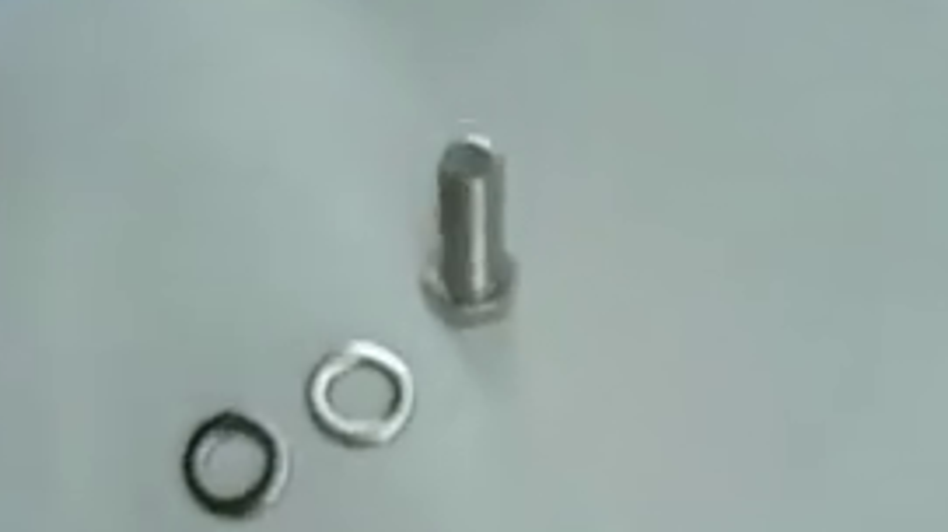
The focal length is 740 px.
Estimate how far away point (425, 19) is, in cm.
34.6
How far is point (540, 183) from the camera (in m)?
0.29
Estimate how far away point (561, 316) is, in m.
0.26
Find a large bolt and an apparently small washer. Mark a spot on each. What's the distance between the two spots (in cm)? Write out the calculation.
Large bolt: pixel (474, 271), depth ~ 23.7 cm
Apparently small washer: pixel (365, 358), depth ~ 24.4 cm
Offset in the image plane ~ 4.7 cm
Depth offset = 24.4 - 23.7 = 0.7 cm
Distance = sqrt(offset in the image plane**2 + depth offset**2) = sqrt(4.7**2 + 0.7**2) = 4.8 cm
